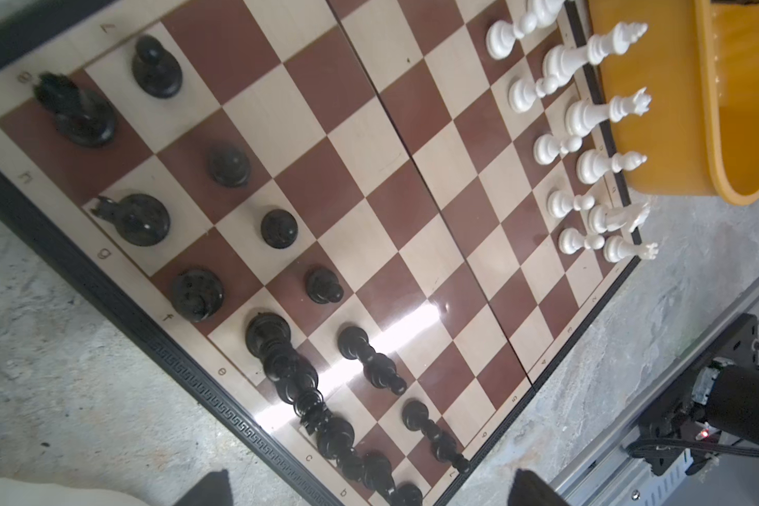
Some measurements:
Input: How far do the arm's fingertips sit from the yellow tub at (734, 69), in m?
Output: approx. 0.43m
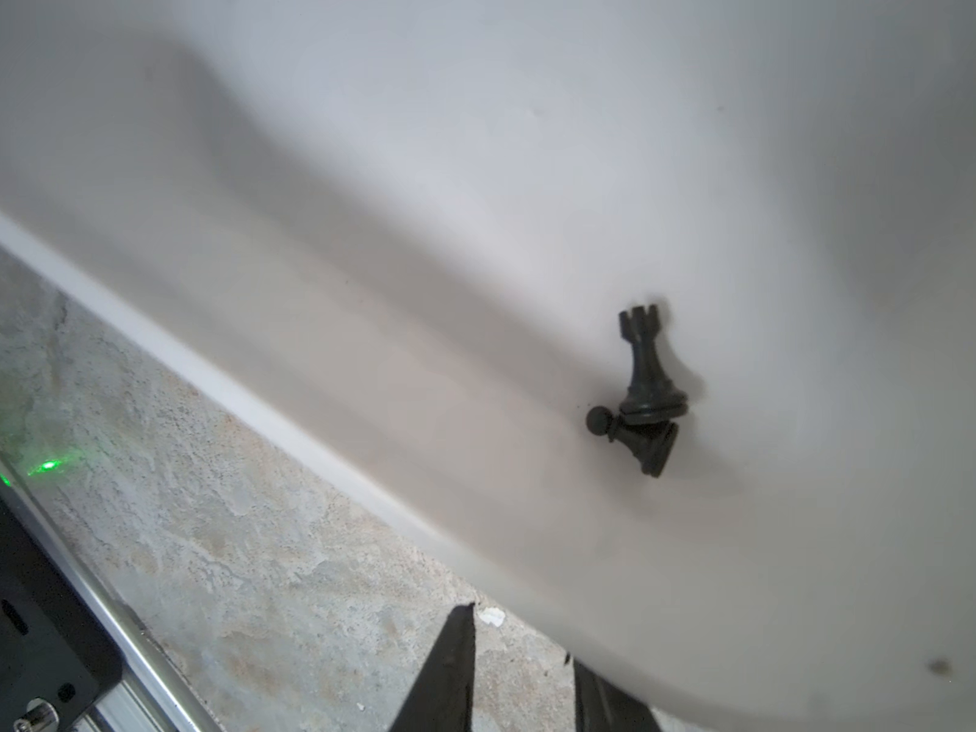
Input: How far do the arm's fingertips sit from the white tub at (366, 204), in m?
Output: approx. 0.11m
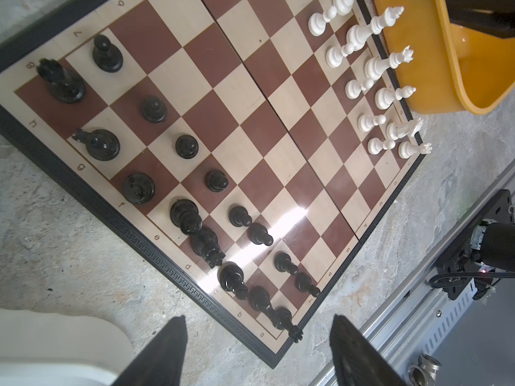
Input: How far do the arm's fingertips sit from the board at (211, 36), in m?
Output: approx. 0.18m
